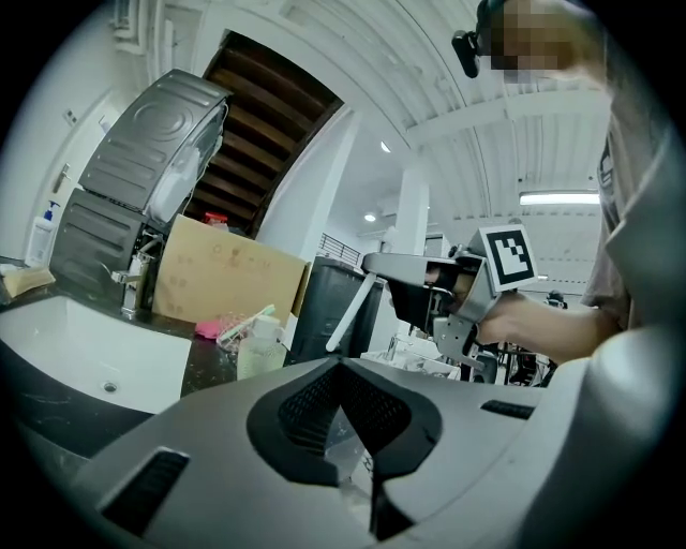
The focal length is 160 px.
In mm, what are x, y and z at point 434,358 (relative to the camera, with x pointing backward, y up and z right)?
(-1134, -683, 741)

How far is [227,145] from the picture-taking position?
116.9 cm

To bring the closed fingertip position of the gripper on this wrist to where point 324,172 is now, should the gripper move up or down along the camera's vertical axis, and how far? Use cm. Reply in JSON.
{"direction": "up", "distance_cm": 78.0}

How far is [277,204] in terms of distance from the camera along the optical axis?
185.5 centimetres

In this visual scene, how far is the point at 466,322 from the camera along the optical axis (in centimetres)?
13.6

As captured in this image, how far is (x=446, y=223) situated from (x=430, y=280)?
3035mm

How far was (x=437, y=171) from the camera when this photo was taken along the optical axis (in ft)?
5.493

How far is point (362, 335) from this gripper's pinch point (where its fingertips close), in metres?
1.616

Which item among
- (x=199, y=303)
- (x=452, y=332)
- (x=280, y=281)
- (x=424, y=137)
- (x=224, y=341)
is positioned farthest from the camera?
(x=424, y=137)

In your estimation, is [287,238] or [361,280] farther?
[361,280]

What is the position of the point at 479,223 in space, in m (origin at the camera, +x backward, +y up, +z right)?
(-2.229, 0.884, 2.328)

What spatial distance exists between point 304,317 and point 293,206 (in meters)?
0.919

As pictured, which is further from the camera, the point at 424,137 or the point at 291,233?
the point at 424,137

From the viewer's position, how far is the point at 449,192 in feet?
6.387

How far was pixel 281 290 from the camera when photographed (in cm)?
63.0

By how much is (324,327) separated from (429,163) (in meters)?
2.113

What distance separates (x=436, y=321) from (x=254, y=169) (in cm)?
218.6

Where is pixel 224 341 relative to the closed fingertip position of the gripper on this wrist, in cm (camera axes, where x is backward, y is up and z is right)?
(-24.9, -12.5, -32.7)

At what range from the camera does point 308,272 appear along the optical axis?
2.317 ft

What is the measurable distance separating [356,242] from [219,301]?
5.534m

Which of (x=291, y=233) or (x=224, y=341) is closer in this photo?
(x=224, y=341)

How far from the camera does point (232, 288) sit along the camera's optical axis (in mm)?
501

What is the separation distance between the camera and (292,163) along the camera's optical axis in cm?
166.5

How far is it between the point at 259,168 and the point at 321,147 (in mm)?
770

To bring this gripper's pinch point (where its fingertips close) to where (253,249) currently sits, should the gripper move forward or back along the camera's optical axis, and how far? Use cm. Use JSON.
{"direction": "forward", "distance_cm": 42.3}

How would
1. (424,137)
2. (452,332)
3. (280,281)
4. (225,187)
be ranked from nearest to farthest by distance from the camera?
1. (452,332)
2. (280,281)
3. (424,137)
4. (225,187)

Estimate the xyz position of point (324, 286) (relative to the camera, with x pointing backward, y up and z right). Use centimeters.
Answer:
(-112.8, -8.3, -13.7)
